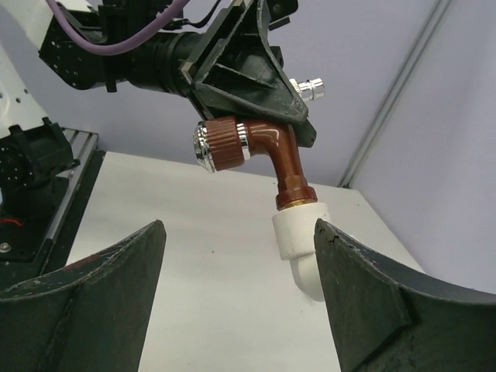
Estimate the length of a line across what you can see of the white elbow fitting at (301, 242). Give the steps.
Actual size ≈ 5.0 cm
Endpoints: (301, 205), (301, 290)
Size in the image = 290 - 205 = 85 px
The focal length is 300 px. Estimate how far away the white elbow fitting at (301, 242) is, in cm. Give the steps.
Distance from the camera = focal length · actual size / size in the image = 300 · 5.0 / 85 = 17.6 cm
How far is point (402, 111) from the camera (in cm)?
79.5
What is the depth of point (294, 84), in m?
0.22
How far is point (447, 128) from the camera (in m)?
0.67
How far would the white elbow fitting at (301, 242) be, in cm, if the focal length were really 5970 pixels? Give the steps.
Distance from the camera = focal length · actual size / size in the image = 5970 · 5.0 / 85 = 351.2 cm
